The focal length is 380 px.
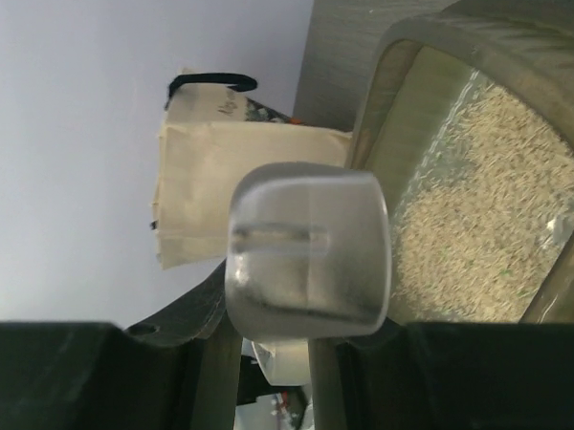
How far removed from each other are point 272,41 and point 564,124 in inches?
26.21

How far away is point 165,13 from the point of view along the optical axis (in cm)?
64.8

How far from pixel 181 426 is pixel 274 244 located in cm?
3.6

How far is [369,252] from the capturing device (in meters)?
0.074

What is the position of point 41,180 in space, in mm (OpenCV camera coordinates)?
(-478, -68, 718)

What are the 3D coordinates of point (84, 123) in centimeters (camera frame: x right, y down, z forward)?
(-38.1, -17.2, 69.5)

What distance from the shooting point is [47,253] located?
792 millimetres

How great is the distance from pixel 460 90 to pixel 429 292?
0.198 meters

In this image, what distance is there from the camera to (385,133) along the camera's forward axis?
36.2 cm

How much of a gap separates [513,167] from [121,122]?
66.7 centimetres

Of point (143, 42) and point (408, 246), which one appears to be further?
point (143, 42)

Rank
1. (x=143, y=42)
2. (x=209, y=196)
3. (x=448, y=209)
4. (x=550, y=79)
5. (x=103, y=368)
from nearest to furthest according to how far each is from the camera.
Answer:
(x=103, y=368), (x=550, y=79), (x=448, y=209), (x=209, y=196), (x=143, y=42)

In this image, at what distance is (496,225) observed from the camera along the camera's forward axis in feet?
1.014

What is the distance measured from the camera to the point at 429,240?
1.250ft

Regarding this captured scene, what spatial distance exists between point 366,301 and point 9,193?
844mm

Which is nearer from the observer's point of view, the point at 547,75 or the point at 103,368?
the point at 103,368

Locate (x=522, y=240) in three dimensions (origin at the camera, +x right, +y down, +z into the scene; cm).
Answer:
(18.1, 1.9, 28.7)

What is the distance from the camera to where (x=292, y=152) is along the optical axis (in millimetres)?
467

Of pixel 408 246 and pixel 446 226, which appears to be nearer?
pixel 446 226

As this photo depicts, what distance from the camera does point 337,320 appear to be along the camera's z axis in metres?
0.073

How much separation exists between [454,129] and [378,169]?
0.082 meters

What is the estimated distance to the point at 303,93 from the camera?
0.696 meters

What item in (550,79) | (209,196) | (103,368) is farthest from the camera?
(209,196)
